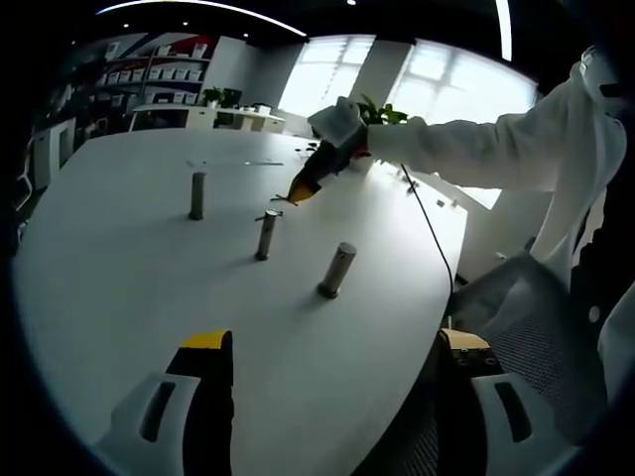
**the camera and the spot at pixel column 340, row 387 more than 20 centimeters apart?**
nope

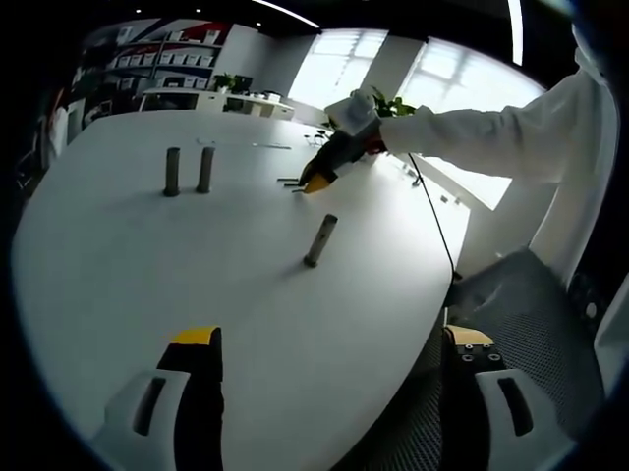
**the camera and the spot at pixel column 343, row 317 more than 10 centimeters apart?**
yep

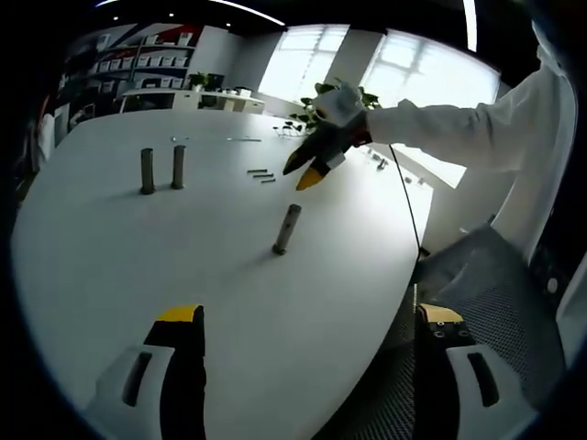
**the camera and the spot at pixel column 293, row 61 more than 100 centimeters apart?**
yep

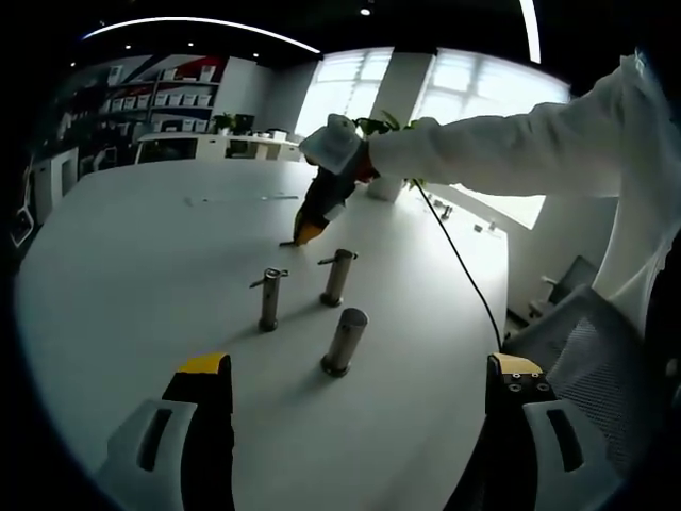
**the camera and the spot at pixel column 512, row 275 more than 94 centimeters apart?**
yep

